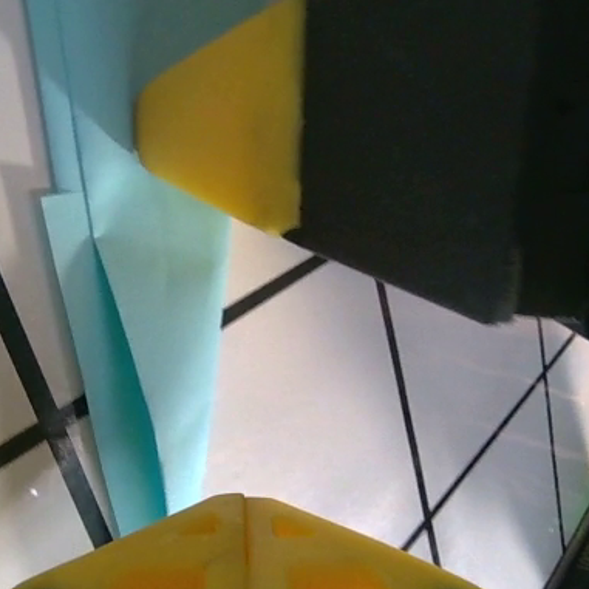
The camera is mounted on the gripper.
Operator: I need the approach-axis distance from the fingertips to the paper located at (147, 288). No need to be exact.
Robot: 0.04 metres
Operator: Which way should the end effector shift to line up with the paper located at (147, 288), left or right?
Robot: Left
